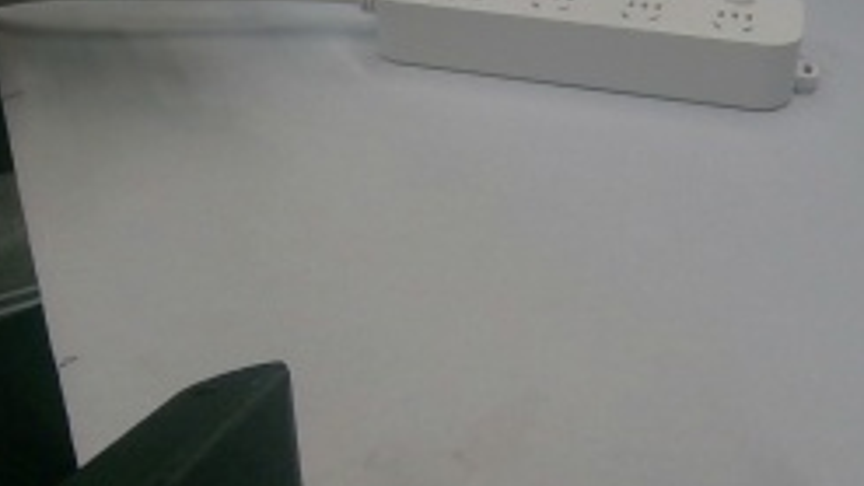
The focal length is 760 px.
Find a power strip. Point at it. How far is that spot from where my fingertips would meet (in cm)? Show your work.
Where the fingertips would meet: at (608, 389), depth ≈ 11.2 cm
Power strip: at (694, 40), depth ≈ 32.8 cm
Ahead = object depth - fingertip depth = 32.8 - 11.2 = 21.6 cm
Right of the fingertips ≈ 5.4 cm
Down from the fingertips ≈ -13.9 cm
Distance = sqrt(ahead^2 + right^2 + down^2) = sqrt(21.6^2 + 5.4^2 + (-13.9)^2) = 26.2 cm
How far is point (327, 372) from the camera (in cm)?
22.0
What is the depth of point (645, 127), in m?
0.330
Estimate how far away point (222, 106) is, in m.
0.335
